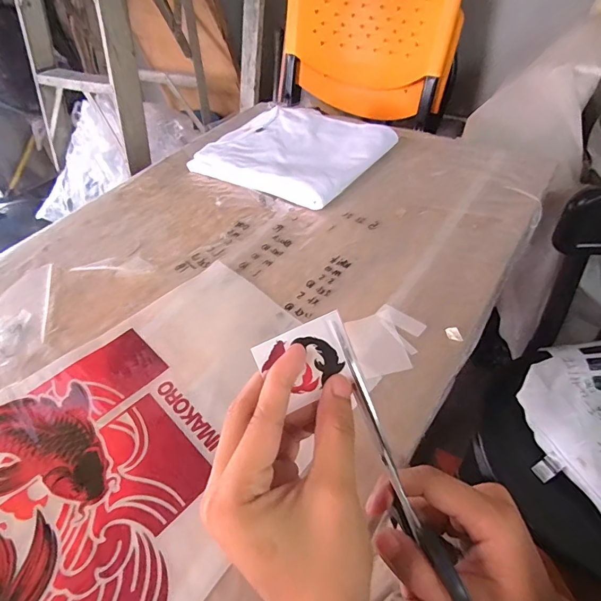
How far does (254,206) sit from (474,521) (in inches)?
17.99

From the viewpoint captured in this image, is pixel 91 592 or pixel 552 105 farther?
pixel 552 105

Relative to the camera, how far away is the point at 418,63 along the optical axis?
1.05 metres

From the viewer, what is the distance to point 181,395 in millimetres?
377

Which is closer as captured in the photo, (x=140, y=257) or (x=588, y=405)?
(x=140, y=257)

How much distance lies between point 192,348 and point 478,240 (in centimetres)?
34.8

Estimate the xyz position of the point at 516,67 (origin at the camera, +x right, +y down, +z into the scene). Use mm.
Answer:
(613, -661, 1165)

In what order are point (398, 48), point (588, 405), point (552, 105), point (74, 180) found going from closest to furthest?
point (588, 405) < point (552, 105) < point (398, 48) < point (74, 180)

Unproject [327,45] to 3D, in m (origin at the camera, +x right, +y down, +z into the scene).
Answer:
(0.077, -0.717, 1.153)

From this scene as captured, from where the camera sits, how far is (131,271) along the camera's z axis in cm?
49.8

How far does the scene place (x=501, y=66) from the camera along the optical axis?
1196 mm

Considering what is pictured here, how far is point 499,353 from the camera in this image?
1168 mm

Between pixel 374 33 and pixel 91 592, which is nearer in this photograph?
pixel 91 592

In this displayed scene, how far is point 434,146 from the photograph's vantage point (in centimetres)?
64.4

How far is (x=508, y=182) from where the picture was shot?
1.807ft

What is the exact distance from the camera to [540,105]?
742mm

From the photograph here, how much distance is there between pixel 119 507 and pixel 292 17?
129.2 cm

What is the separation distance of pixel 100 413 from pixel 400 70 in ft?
3.63

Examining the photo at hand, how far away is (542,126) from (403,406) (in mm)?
644

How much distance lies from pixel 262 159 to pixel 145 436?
17.04 inches

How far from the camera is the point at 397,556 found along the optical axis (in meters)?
0.22

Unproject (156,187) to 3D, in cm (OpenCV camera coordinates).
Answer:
(-22.2, -17.4, 63.3)

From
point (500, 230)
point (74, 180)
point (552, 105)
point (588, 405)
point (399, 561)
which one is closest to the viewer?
point (399, 561)
